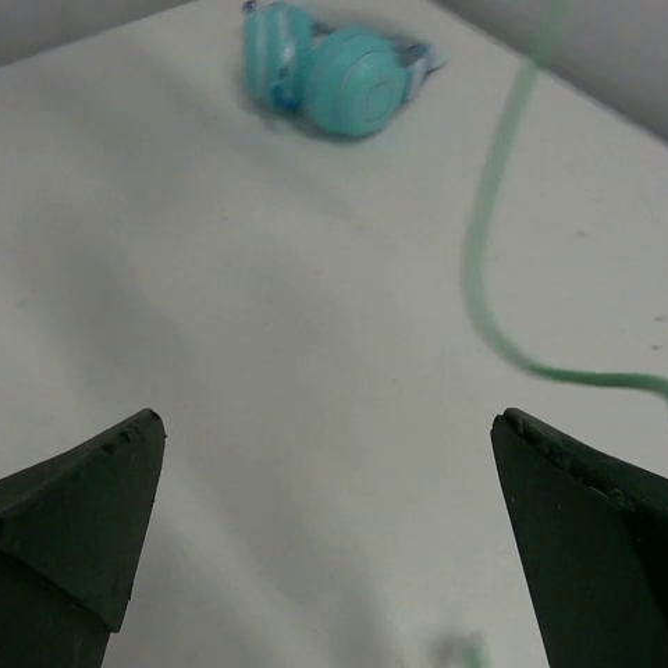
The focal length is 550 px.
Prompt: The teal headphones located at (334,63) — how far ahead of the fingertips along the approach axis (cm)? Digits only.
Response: 35.5

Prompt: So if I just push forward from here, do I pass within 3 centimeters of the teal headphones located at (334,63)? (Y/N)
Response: N

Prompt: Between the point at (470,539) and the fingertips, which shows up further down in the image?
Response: the point at (470,539)

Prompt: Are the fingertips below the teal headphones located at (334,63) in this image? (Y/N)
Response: Y

